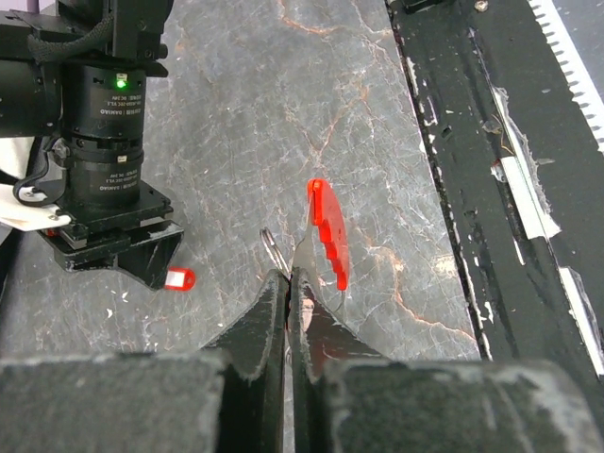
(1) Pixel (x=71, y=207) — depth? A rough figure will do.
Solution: 0.29 m, roughly.
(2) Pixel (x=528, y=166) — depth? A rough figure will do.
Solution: 0.32 m, roughly.
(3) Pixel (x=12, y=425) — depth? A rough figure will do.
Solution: 0.03 m, roughly.
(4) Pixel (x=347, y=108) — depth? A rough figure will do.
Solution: 0.40 m, roughly.
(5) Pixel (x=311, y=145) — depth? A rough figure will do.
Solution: 0.40 m, roughly.
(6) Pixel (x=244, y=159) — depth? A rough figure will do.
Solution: 0.43 m, roughly.
